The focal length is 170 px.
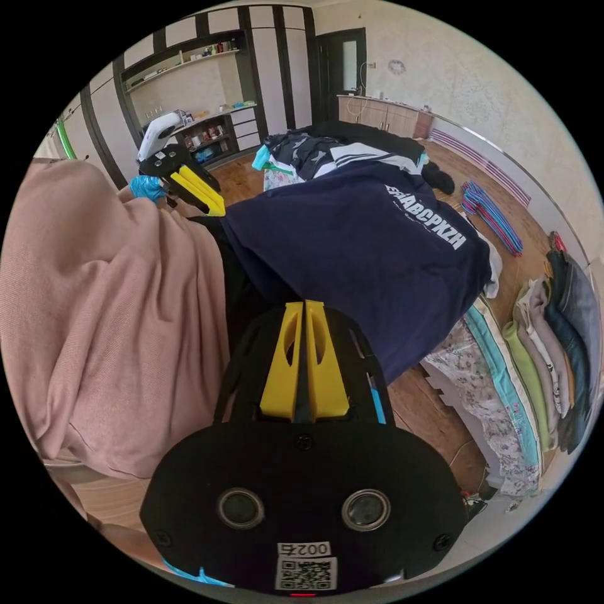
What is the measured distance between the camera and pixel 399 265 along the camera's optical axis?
1.021 ft

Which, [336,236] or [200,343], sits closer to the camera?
[200,343]

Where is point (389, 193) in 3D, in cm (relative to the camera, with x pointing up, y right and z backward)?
(34.0, 26.4, -43.8)

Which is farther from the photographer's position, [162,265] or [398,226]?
[398,226]

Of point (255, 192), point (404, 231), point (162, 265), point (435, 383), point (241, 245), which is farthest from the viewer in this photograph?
point (255, 192)

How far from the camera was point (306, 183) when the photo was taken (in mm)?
409

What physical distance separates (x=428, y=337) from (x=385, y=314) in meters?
0.12

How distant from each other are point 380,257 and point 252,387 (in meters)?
0.33

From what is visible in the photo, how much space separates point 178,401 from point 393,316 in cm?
30.1

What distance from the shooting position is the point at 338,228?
1.095 ft

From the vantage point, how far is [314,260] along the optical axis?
283mm

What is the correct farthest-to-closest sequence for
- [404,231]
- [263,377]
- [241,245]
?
[404,231] → [241,245] → [263,377]

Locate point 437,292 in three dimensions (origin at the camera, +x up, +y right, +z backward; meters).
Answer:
(0.023, 0.276, -0.299)

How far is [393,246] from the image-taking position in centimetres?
33.6

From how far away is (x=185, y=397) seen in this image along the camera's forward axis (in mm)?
122

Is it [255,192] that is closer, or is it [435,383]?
[435,383]

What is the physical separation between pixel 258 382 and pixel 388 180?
648 mm

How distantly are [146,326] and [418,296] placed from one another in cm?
38.9

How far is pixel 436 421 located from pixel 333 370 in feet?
3.63

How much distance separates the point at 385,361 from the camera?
240mm

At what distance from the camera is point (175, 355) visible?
0.12 meters

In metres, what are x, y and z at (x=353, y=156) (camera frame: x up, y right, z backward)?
(0.473, 0.160, -0.430)

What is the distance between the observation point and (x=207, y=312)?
161 mm
